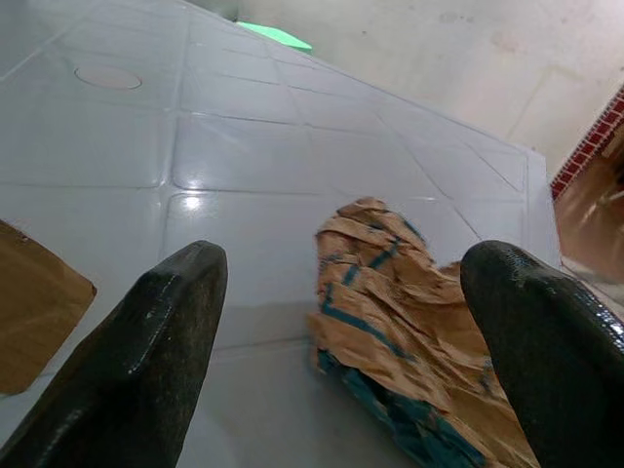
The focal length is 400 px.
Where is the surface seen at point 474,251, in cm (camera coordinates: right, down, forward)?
(4.1, 0.5, 9.9)

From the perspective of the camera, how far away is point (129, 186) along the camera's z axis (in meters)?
0.202

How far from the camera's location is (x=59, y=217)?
0.169 metres

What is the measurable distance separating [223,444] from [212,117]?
0.810 feet

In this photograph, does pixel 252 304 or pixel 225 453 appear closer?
pixel 225 453

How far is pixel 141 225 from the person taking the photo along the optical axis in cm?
18.1

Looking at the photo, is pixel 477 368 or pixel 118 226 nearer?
pixel 477 368

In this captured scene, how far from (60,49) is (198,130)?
6.01 inches

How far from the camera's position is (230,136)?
287mm

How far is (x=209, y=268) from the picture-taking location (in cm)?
8.6

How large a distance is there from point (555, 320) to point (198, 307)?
65 millimetres

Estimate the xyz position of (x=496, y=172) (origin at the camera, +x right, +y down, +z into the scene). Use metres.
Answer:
(0.196, -0.061, 0.417)

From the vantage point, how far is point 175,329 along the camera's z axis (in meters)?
0.067

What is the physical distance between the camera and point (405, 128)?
1.453ft

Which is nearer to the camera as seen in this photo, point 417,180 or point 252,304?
point 252,304

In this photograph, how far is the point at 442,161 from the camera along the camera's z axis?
39.2 cm

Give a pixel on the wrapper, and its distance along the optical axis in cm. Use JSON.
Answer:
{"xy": [390, 293], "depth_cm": 14.3}
